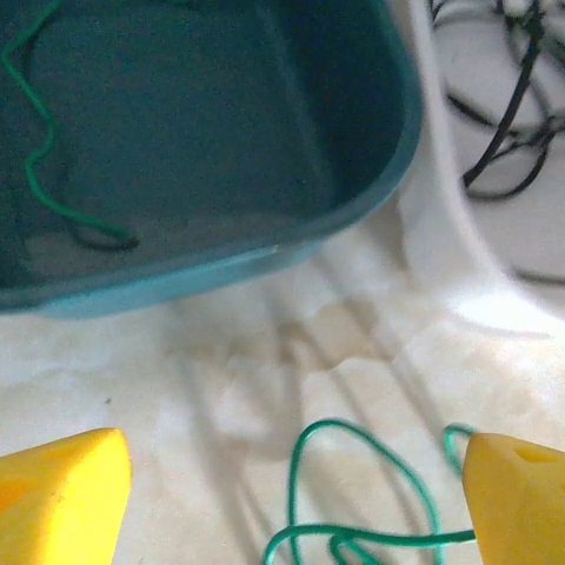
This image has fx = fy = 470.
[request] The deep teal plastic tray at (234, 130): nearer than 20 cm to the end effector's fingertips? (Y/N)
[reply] Y.
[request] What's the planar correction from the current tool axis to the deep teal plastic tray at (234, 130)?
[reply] 2.7 cm to the left, then 4.5 cm up.
